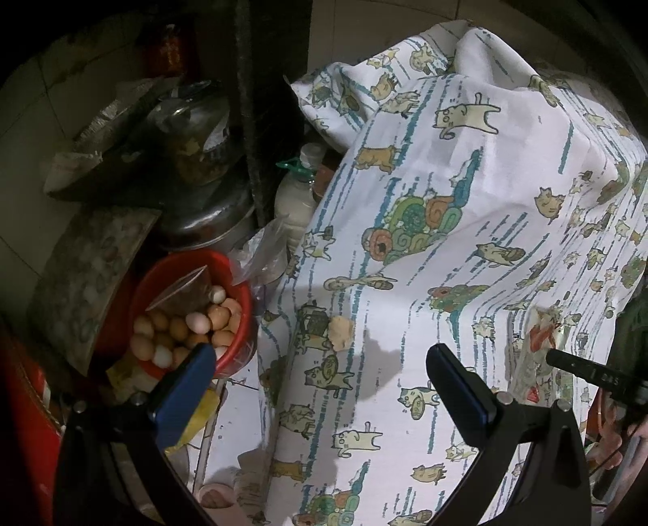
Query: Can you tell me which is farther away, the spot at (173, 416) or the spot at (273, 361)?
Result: the spot at (273, 361)
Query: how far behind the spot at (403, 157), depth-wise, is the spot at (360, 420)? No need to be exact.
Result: 6 centimeters
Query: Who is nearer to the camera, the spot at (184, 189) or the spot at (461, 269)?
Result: the spot at (461, 269)
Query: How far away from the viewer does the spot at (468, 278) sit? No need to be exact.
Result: 21 centimeters
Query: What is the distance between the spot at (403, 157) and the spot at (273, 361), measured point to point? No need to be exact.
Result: 28 centimeters
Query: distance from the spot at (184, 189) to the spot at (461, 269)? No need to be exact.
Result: 34 centimeters
